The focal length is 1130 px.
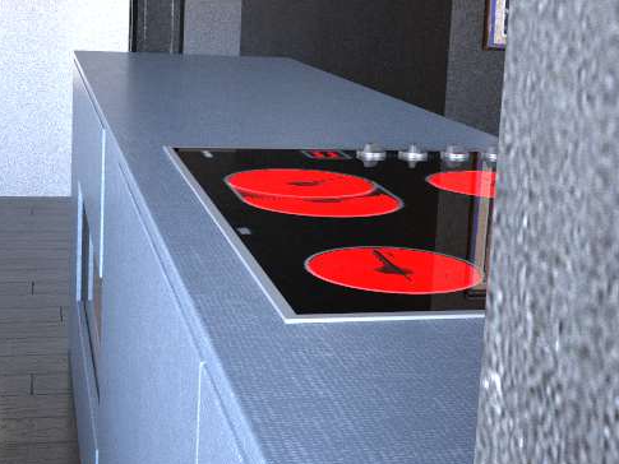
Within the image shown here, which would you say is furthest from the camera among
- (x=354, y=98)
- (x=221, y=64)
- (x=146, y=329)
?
(x=221, y=64)

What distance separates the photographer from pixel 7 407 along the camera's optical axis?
111 inches

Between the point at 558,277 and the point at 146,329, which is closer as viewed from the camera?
the point at 558,277

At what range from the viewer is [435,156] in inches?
60.7

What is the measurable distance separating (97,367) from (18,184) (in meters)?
3.19

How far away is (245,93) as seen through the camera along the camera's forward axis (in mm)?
2230

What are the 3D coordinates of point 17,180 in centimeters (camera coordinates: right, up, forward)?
(-134, 24, 524)

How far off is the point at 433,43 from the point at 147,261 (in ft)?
15.9

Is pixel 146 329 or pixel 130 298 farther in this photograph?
pixel 130 298

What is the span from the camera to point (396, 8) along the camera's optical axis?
6385 mm

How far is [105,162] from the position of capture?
1809 mm

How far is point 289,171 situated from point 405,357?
66 cm

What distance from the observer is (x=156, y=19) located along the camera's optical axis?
130 inches

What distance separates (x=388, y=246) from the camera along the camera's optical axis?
1009 millimetres

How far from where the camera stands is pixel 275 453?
577 mm

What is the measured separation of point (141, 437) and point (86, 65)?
1.63m

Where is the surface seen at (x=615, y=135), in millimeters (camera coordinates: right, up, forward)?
(55, 17, 200)

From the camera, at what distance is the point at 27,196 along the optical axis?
5254mm

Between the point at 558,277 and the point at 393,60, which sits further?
the point at 393,60

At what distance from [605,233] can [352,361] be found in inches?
20.4

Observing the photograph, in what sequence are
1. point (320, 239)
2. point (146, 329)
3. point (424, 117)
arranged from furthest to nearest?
point (424, 117) → point (146, 329) → point (320, 239)

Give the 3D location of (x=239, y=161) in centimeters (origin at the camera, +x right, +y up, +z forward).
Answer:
(-9, 9, 142)

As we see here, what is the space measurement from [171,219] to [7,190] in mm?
4341
